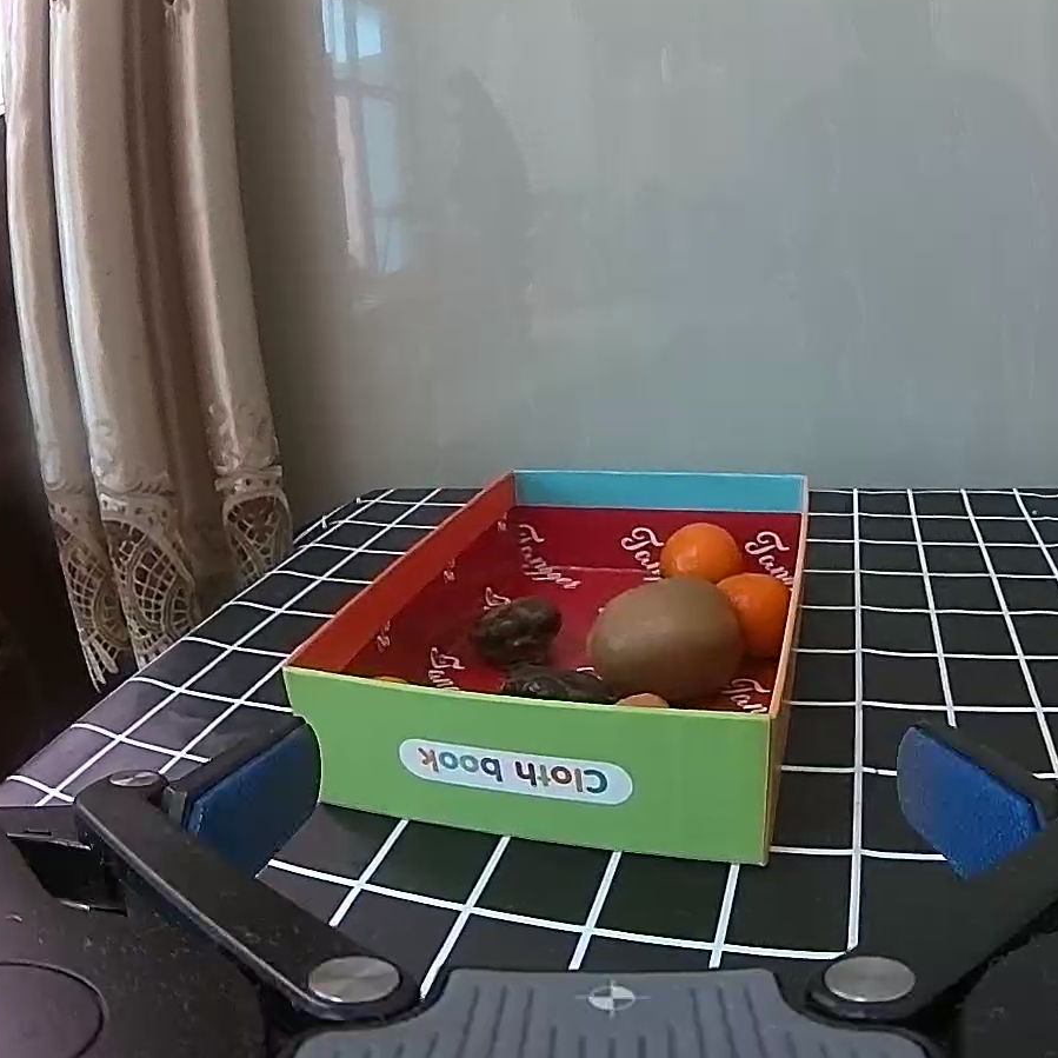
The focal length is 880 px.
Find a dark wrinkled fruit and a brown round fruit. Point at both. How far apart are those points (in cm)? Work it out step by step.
Dark wrinkled fruit: pixel (511, 634), depth ≈ 39.9 cm
Brown round fruit: pixel (669, 639), depth ≈ 34.8 cm
Difference in the image plane ≈ 6.9 cm
Depth difference = 39.9 − 34.8 = 5.1 cm
Total distance = √(difference in the image plane² + depth difference²) = √(6.9² + 5.1²) = 8.6 cm
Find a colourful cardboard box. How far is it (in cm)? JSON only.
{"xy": [439, 751], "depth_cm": 28.0}
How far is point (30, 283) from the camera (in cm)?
57.0
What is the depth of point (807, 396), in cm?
65.1
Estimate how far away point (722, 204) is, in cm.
62.2
